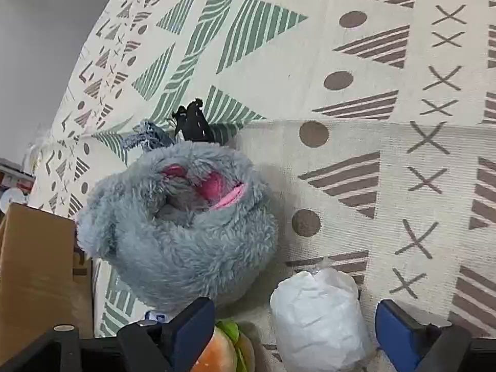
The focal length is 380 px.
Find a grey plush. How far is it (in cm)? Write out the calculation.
Pixel: (181, 224)
Endpoints: (126, 168), (253, 283)
Apparent span = sqrt((253 - 126)**2 + (283 - 168)**2) = 171 px
Real span ~ 8.0 cm
Depth = focal length * real span / apparent span = 380 * 8.0 / 171 = 17.8 cm
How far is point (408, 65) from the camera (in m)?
0.18
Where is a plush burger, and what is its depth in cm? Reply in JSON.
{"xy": [222, 367], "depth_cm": 17.0}
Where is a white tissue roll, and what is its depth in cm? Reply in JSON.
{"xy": [322, 324], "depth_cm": 14.8}
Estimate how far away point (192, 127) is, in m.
0.21
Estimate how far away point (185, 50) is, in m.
0.33
